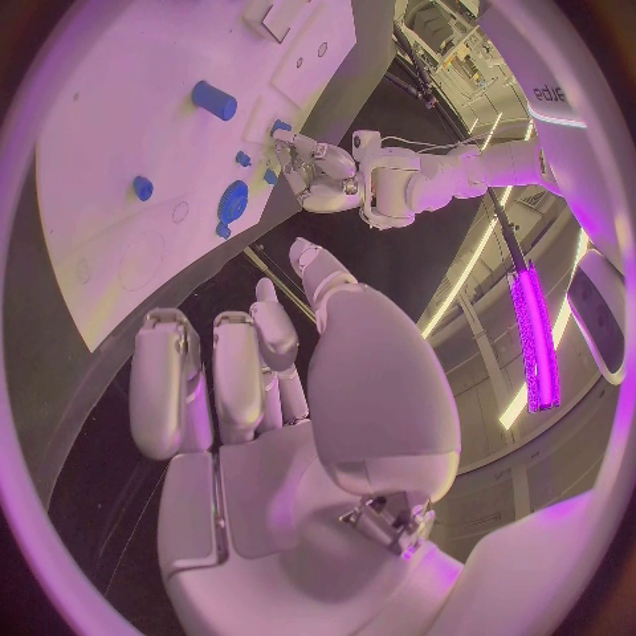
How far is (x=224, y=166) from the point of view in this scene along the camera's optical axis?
18.4 centimetres

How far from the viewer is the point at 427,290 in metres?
1.17

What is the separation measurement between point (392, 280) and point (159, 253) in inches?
49.66

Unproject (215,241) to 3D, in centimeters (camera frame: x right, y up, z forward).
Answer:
(-17.1, 10.8, 28.1)

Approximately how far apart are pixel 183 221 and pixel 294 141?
0.17m

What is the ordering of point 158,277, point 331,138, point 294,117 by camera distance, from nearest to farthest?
point 158,277, point 294,117, point 331,138

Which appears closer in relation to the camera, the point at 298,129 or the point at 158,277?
the point at 158,277

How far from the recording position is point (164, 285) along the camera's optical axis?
8.16 inches

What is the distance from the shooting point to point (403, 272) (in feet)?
3.76

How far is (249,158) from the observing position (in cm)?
19.9

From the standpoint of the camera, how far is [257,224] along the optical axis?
16.86 inches

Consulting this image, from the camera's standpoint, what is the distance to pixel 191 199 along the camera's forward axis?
16.7 centimetres

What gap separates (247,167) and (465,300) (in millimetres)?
2786

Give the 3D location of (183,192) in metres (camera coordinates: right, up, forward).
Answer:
(-0.133, 0.104, 0.140)

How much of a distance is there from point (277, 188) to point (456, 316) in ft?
9.69

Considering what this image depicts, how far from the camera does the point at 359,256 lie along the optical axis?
114.2 cm

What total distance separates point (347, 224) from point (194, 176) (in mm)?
1064

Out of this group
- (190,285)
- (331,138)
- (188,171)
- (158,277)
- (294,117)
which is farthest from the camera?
(331,138)

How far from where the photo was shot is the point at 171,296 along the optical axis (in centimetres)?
23.9

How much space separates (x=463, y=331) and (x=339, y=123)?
2.81 m

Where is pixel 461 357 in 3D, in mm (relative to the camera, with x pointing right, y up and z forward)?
(2189, -459, 2044)

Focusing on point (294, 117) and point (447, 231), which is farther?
point (447, 231)

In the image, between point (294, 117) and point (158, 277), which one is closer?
point (158, 277)
